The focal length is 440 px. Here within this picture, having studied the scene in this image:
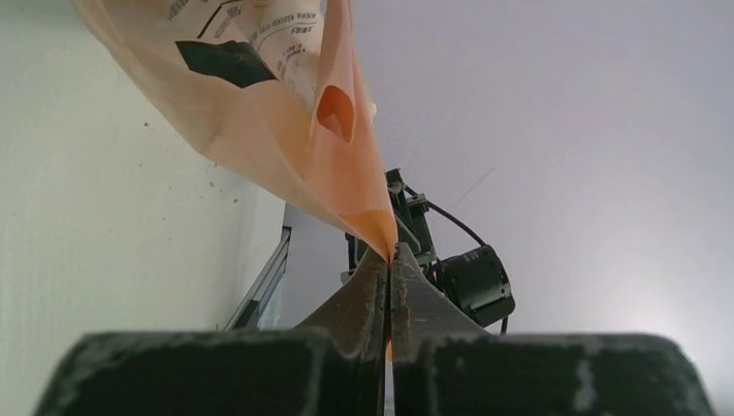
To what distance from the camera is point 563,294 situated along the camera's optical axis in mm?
749

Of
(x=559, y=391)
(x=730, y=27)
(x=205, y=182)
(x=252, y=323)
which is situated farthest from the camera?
(x=730, y=27)

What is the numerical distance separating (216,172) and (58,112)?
171 millimetres

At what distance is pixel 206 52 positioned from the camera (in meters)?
0.124

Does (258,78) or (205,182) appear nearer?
(258,78)

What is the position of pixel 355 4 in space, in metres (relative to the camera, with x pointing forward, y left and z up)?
(0.622, 0.015, 0.288)

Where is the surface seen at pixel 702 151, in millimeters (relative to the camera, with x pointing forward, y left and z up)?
(671, -538, 91)

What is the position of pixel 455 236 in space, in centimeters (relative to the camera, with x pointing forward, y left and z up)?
(72.1, -14.7, -4.7)

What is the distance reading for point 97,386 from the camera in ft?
0.107

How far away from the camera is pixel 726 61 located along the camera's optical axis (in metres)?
0.629

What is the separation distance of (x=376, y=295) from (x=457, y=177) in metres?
0.616

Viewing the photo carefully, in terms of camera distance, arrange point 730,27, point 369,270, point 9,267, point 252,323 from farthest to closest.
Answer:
point 730,27, point 252,323, point 9,267, point 369,270

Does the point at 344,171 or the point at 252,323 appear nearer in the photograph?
the point at 344,171

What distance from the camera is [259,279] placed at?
56.1 centimetres

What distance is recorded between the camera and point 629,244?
719mm

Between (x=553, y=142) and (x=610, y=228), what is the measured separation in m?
0.181

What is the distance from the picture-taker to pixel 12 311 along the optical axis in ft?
0.506

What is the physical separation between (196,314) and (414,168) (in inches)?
16.78

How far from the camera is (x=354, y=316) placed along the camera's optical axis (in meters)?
0.086

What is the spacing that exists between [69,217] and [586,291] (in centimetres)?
76.9

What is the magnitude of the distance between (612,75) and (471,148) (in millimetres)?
238

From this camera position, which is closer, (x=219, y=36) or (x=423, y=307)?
(x=423, y=307)

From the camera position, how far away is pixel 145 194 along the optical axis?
0.229 m
